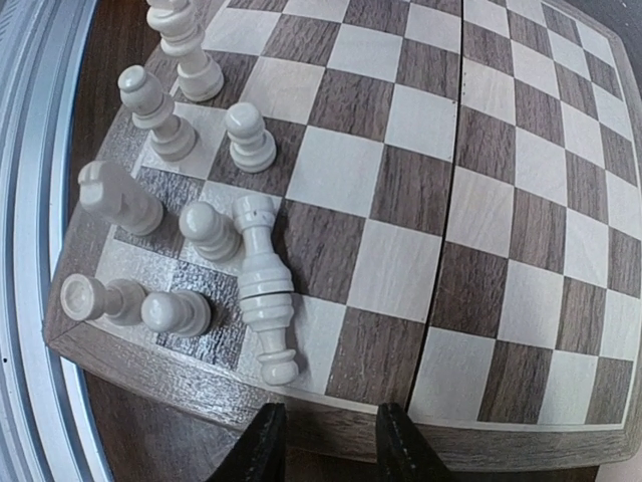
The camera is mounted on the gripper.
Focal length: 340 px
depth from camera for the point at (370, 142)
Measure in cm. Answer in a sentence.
Seen from the camera, the point at (370, 142) lies at a depth of 12 cm.
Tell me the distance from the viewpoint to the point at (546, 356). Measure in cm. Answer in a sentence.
The z-distance from the camera to the point at (546, 356) is 11 cm.
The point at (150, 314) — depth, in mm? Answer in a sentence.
The distance between the lens and the point at (150, 314) is 80 mm.
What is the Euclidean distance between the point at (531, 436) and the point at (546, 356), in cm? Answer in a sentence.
The 3D distance between the point at (531, 436) and the point at (546, 356) comes to 3 cm.
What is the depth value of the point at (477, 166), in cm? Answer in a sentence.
In camera coordinates, the point at (477, 166) has a depth of 12 cm.
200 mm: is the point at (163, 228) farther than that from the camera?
nope
